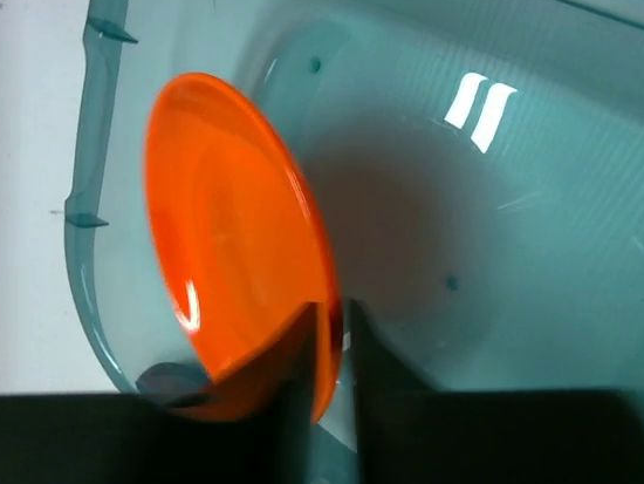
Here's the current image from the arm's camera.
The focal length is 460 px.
<question>Tell me the sideways distance I'd have to cover to line up with the orange plate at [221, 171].</question>
<answer>The left/right gap between the gripper fingers and the orange plate measures 4.8 centimeters left.</answer>
<question>What distance along the pointing axis separates the jaws from the orange plate?</question>
<answer>Moving straight along its axis, the tool tip reaches the level of the orange plate after 6.8 centimeters.</answer>
